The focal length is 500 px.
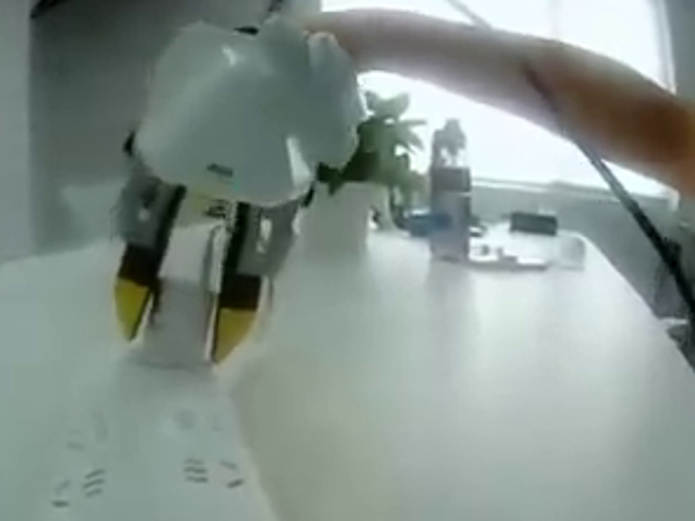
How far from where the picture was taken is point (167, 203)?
242mm

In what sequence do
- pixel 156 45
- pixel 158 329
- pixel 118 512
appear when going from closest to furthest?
pixel 118 512 < pixel 158 329 < pixel 156 45

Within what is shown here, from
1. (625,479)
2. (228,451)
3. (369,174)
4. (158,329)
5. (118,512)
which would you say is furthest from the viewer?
(369,174)

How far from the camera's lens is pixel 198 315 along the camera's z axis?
0.275m

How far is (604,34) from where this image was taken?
1970 mm

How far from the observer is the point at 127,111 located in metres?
2.659

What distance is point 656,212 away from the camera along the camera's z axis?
2.048 metres

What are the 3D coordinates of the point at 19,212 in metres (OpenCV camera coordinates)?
(-1.707, -0.322, 2.230)

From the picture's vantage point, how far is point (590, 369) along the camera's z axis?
382mm

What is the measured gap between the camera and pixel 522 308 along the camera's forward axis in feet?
1.866

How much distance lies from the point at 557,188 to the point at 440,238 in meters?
1.629

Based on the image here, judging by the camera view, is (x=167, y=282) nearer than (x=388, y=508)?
No

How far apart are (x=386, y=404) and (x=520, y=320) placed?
0.889ft

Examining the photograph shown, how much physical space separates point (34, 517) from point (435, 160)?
784 mm

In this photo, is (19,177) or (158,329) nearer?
(158,329)

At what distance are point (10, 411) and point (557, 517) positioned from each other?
1.066ft

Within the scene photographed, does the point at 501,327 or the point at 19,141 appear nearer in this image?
the point at 501,327

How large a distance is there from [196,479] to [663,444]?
10.98 inches

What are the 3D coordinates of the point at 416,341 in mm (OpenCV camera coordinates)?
(62, 70, 434)

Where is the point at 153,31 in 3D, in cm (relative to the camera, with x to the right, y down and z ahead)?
(-103.6, -138.0, 252.9)

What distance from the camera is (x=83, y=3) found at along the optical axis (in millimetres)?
2633

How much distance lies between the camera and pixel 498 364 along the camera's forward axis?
385 mm

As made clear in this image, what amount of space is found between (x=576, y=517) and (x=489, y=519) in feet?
0.148
